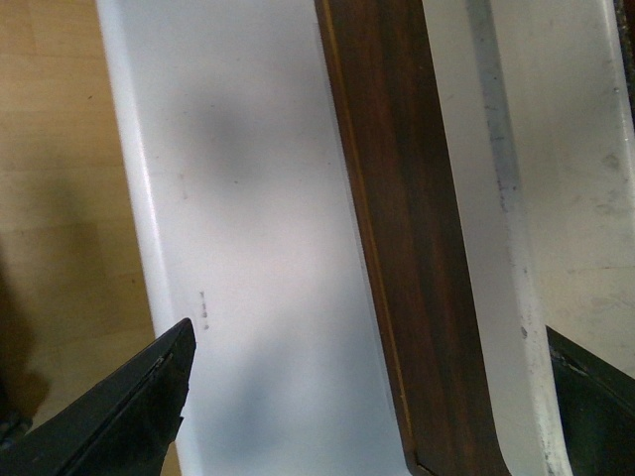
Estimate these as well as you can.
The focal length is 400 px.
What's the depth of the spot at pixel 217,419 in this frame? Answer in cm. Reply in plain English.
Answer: I'd say 21cm.
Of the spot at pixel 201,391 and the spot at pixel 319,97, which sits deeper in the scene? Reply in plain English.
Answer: The spot at pixel 319,97 is deeper.
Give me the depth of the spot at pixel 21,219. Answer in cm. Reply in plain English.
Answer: About 82cm from the camera.
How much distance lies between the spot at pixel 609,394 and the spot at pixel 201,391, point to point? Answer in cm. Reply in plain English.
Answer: 19cm
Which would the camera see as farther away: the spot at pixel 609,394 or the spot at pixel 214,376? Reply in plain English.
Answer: The spot at pixel 214,376, I'd say.
